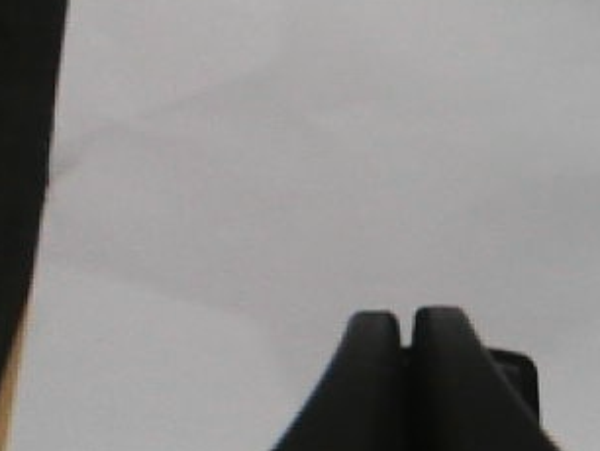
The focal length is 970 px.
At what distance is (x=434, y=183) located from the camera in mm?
261

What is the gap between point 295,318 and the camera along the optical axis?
25.7cm

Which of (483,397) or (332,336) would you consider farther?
(332,336)

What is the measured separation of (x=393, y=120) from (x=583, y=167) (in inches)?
2.14

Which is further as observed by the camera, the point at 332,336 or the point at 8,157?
the point at 8,157

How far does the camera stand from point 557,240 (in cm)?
24.9

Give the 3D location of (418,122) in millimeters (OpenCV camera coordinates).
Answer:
(33, -29, 269)

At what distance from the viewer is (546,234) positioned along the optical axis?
250 mm

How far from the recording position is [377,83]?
0.904 feet

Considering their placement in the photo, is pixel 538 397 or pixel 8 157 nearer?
pixel 538 397

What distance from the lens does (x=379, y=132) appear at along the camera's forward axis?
0.27 meters

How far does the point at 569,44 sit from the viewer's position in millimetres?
270

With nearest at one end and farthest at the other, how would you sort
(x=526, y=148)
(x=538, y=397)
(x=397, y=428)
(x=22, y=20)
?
(x=397, y=428)
(x=538, y=397)
(x=526, y=148)
(x=22, y=20)

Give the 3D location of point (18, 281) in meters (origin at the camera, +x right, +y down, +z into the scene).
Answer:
(-0.075, 0.014, 0.273)

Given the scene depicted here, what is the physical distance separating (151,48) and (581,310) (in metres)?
0.15

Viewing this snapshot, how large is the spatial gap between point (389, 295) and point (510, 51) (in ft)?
0.26

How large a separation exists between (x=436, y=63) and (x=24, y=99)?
12.2cm

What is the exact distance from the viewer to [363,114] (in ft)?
0.90

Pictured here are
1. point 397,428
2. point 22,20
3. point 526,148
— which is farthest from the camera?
point 22,20

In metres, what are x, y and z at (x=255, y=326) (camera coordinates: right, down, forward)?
(-0.011, 0.026, 0.258)

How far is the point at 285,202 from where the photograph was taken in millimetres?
270
